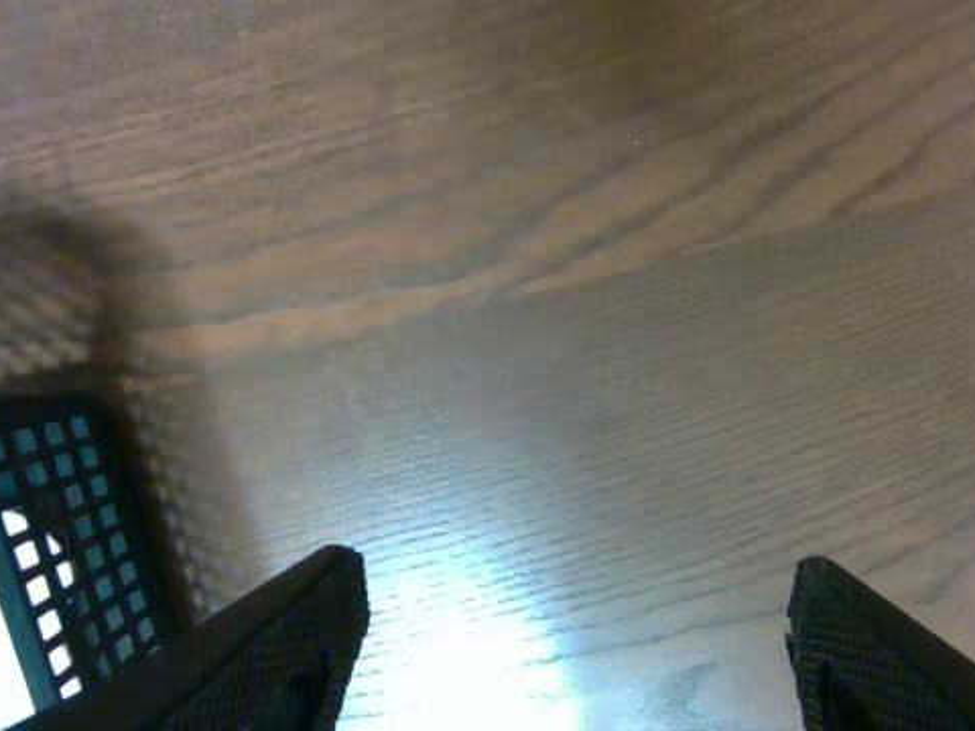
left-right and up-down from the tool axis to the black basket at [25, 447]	left: 190 mm, down: 49 mm
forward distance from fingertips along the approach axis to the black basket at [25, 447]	120 mm
